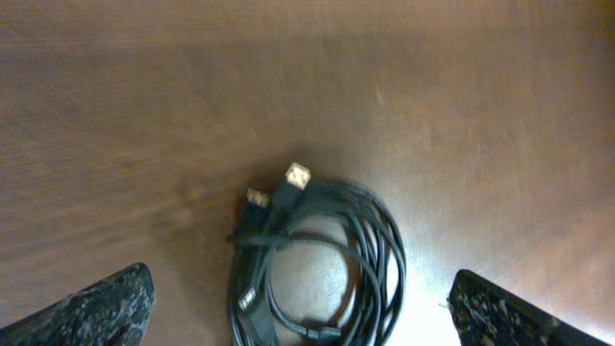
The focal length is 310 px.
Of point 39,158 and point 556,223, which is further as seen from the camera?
point 556,223

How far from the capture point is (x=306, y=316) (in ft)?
0.724

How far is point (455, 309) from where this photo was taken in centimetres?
9.6

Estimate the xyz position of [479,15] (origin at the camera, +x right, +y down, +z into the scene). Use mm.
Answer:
(176, -163, 319)

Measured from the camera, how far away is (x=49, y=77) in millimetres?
151

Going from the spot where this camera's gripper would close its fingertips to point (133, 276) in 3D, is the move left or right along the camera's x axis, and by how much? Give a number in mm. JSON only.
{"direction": "left", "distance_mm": 46}

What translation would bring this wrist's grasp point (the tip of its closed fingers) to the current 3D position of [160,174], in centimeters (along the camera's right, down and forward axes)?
(-8.2, -3.3, 8.0)

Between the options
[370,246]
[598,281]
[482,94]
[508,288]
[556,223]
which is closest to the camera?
[370,246]

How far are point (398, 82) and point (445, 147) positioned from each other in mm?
81

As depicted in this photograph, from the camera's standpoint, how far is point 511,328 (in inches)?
2.80

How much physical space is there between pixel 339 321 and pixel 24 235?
0.653 feet

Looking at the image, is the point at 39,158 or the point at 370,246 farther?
the point at 370,246

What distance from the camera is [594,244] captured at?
45.9 centimetres

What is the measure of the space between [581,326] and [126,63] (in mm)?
620

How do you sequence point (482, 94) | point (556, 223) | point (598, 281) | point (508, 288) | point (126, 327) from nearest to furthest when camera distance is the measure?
point (126, 327) < point (482, 94) < point (508, 288) < point (556, 223) < point (598, 281)

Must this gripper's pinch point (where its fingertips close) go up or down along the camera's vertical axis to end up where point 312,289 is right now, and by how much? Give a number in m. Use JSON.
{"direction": "down", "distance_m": 0.049}

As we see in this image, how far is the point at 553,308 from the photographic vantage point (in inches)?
15.68

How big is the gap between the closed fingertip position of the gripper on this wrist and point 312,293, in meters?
0.138

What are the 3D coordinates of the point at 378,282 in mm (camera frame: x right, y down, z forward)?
(53, 83, 237)

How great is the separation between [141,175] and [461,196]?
0.913ft

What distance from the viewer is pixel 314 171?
224mm

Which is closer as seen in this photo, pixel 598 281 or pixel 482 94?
pixel 482 94

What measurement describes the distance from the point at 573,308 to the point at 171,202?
1.759ft

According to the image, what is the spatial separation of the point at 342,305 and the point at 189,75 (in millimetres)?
192

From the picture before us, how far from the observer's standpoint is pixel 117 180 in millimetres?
165

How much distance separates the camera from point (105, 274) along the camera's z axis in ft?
0.533

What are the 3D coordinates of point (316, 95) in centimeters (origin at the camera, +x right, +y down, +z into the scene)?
(0.6, -5.6, 22.5)
